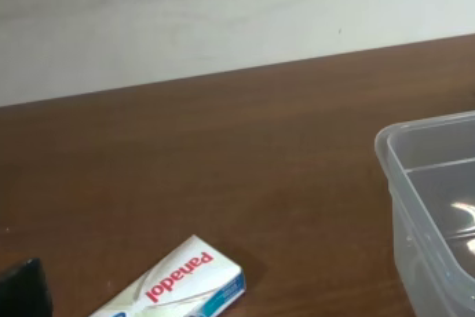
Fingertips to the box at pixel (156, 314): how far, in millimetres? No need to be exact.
About 191 mm
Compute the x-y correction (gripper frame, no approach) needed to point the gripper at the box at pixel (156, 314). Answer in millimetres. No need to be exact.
66 mm to the left, then 141 mm down
